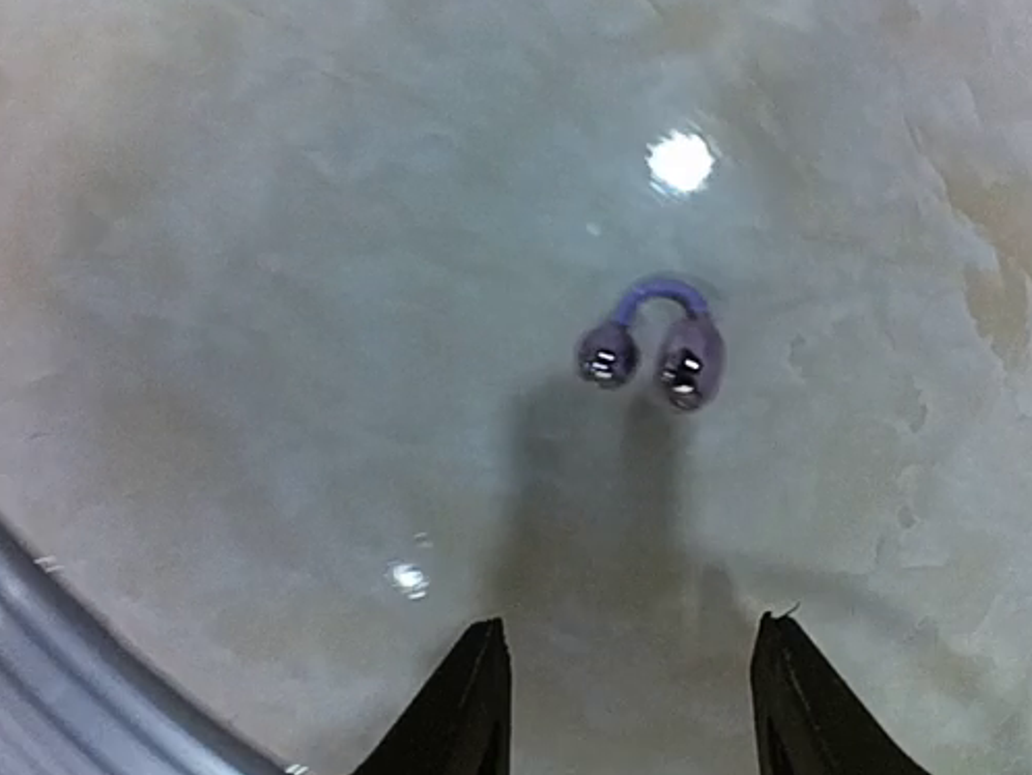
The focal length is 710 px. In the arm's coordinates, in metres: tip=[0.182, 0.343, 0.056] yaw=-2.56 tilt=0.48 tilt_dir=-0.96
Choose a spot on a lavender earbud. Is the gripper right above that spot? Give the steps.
Lavender earbud: at (691, 369)
Going straight down, the gripper lands at: (634, 542)
Offset right in the image ≈ 0.013 m
Offset up in the image ≈ 0.038 m
Image right, in the arm's axes = (cos(yaw), sin(yaw)) = (cos(-2.56), sin(-2.56)) = (-0.836, -0.549)
Image up, in the arm's axes = (-sin(yaw), cos(yaw)) = (0.549, -0.836)
Move = offset right × image right + offset up × image up = 0.013 × (-0.836, -0.549) + 0.038 × (0.549, -0.836) = (0.010, -0.039) m
Target = tip + move = (0.182, 0.343) + (0.010, -0.039) = (0.192, 0.304) m
Distance to move = √(0.010² + (-0.039)²) = 0.040 m
Lined up (within 0.02 m)? 0.040 ≥ 0.02, so no
